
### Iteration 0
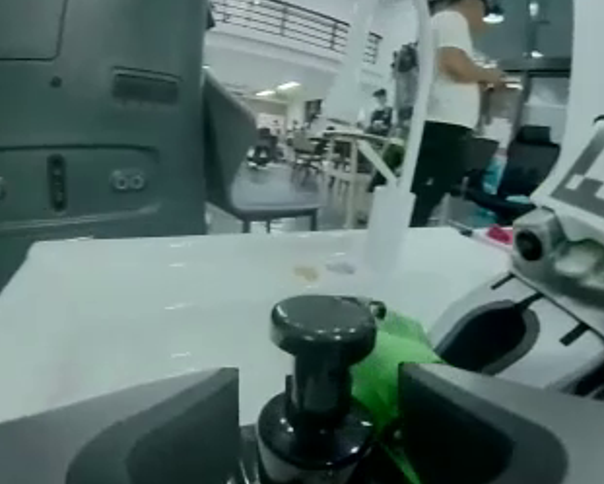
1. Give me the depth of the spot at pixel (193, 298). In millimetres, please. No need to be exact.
281 mm
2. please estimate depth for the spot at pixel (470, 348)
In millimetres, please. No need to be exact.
146 mm
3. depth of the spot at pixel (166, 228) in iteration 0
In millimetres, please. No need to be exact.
545 mm

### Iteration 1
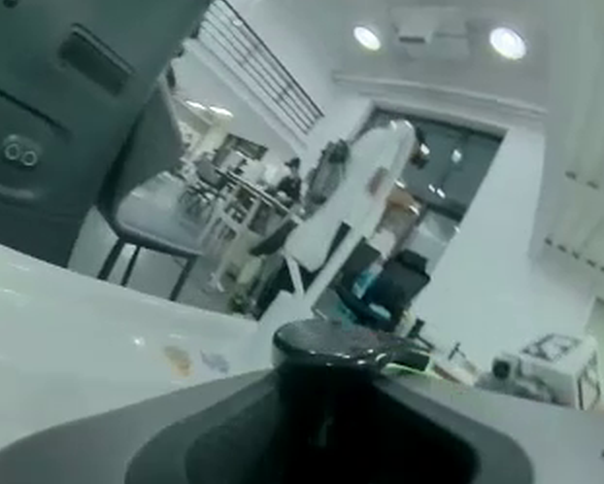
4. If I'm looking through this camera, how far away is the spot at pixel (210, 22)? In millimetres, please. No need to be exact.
4505 mm
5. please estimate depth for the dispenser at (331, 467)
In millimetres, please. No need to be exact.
101 mm
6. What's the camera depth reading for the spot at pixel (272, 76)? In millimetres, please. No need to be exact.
5669 mm
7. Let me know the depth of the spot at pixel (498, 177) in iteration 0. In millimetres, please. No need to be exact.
2258 mm
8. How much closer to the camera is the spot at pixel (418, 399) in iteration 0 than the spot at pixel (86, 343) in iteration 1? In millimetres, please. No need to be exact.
150 mm
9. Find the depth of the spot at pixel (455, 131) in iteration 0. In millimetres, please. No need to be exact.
1268 mm
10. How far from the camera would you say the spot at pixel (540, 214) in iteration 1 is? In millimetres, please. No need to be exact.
2807 mm
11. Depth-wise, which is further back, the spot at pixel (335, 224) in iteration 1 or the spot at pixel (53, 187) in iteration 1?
The spot at pixel (53, 187) in iteration 1
